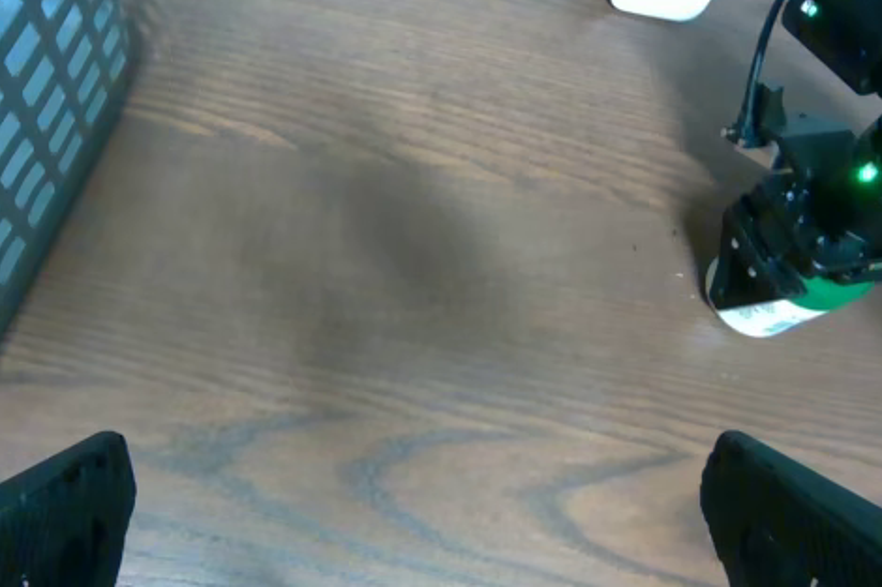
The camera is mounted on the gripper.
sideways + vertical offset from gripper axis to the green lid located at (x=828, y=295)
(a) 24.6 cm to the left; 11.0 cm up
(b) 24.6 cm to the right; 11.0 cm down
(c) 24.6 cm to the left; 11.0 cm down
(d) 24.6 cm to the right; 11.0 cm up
b

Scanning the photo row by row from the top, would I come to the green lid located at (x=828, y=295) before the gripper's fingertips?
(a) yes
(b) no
a

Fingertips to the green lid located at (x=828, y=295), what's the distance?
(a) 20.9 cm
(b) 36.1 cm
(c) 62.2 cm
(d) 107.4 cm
b

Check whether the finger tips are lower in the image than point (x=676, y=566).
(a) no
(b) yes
a

